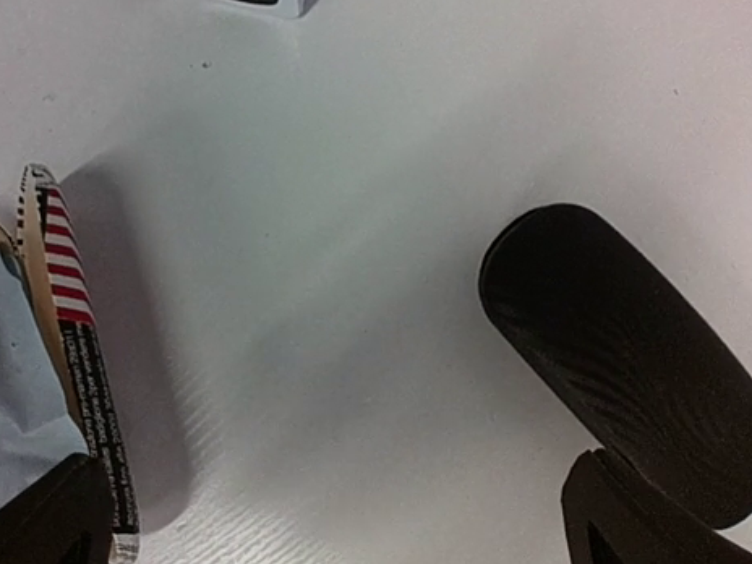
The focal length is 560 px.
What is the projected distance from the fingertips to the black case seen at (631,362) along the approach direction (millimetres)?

75

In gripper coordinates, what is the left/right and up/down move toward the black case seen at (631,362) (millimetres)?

right by 106, down by 42

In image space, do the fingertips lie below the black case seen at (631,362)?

yes

